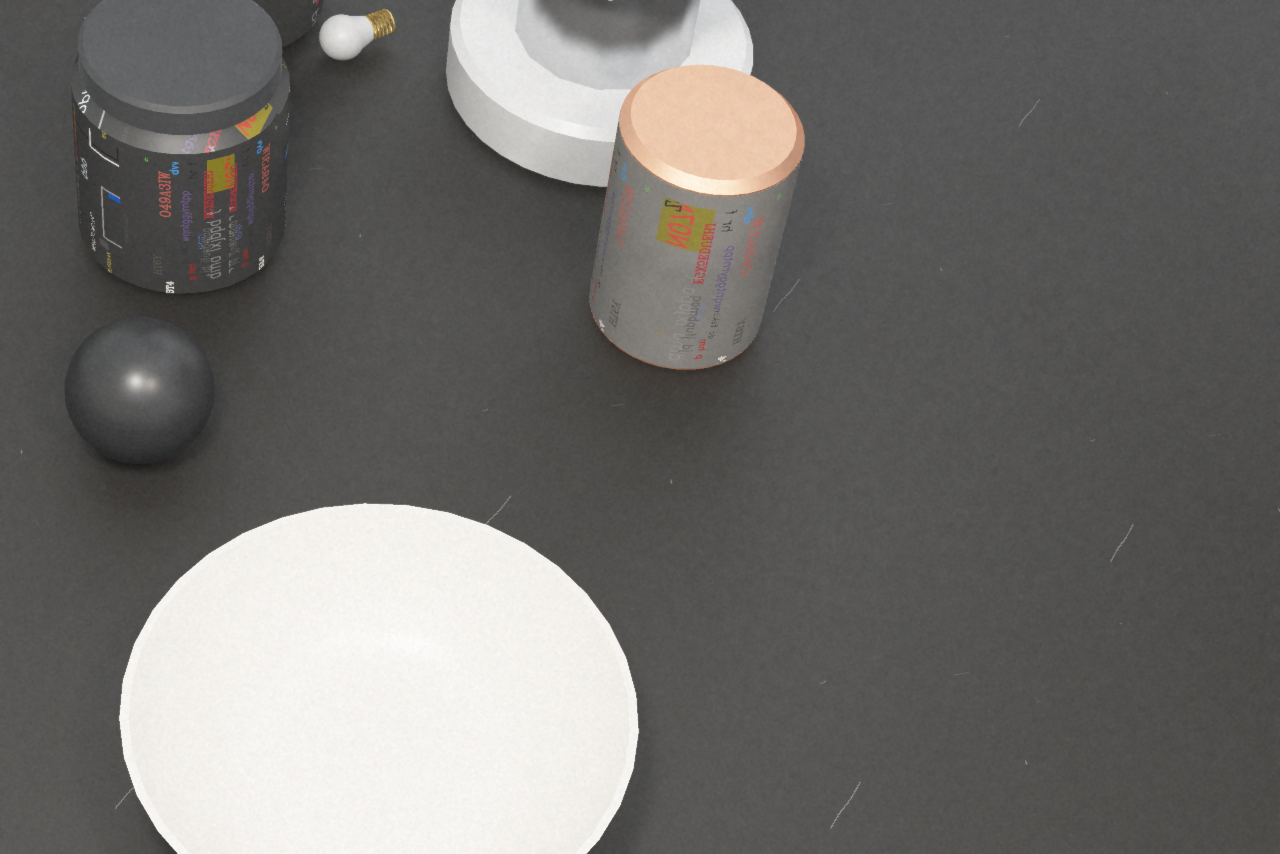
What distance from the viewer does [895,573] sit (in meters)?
0.981

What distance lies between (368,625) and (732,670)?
0.455ft

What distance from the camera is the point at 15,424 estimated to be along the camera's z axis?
38.24 inches

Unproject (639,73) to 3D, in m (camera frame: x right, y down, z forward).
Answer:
(0.000, -0.155, 1.086)

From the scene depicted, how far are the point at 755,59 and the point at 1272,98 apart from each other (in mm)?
254

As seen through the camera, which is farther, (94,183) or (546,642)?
(94,183)

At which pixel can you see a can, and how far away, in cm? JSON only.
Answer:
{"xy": [694, 215], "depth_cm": 96.3}

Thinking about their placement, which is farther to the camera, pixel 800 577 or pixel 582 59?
pixel 582 59

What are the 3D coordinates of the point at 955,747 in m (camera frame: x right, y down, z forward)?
(0.118, 0.120, 0.931)

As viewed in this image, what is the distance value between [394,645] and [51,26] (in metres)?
0.374

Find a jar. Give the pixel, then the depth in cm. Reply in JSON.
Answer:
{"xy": [180, 141], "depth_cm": 95.9}

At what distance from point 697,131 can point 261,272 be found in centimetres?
20.1

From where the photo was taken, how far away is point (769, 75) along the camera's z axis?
1163mm

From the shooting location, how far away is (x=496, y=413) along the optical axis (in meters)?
1.007

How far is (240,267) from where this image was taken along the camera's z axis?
1021mm

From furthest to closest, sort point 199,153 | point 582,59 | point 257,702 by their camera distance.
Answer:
point 582,59
point 199,153
point 257,702

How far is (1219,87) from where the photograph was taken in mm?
1201

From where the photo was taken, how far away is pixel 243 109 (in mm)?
961

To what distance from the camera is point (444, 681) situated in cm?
91.4
